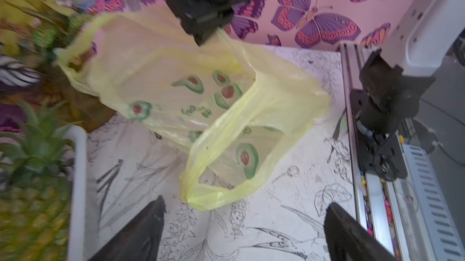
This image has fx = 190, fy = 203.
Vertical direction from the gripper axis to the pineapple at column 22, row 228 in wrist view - down
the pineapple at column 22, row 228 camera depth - 8.0 inches
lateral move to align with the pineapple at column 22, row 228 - left: 9.3 inches
